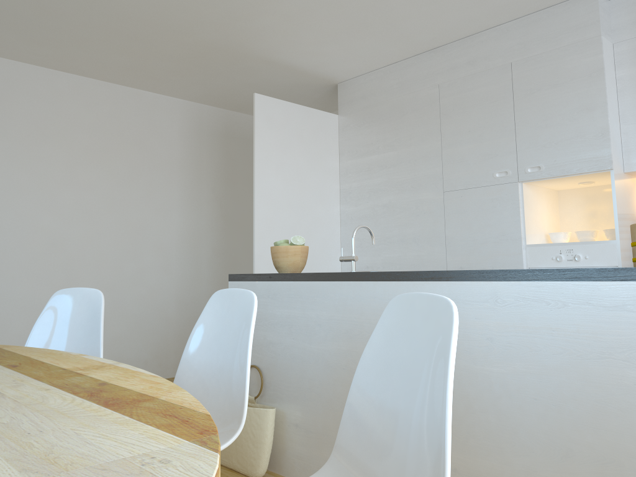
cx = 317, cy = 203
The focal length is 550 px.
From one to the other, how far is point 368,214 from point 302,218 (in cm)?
57

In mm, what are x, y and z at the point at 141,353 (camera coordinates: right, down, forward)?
(-1596, 1354, 4964)

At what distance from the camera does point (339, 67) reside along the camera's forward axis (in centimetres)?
472

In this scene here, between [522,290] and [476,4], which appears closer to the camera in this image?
[522,290]

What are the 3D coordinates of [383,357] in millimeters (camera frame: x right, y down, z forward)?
(149, 349, 1250)

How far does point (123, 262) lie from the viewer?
4.94 metres

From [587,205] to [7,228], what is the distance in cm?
441

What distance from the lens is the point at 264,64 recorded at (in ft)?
15.2

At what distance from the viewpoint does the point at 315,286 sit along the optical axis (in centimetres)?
253

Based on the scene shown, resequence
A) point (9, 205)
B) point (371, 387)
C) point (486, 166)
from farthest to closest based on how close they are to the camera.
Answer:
point (9, 205)
point (486, 166)
point (371, 387)

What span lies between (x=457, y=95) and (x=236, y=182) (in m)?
2.64

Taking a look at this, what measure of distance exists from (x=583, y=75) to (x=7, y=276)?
4.41m

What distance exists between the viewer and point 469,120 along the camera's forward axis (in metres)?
4.07

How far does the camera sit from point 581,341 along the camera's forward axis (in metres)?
1.67

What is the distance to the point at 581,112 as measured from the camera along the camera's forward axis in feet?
11.5

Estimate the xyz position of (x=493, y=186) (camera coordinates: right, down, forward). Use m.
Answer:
(1.24, -0.12, 3.89)

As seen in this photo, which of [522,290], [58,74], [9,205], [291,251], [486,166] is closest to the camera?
[522,290]

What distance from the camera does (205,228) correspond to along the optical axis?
18.2ft

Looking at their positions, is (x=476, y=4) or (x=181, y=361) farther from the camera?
(x=476, y=4)

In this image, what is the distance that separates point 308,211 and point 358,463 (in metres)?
3.54

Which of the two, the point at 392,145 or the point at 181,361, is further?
the point at 392,145

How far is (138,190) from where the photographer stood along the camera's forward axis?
5.11 metres

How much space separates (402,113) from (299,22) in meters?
1.19
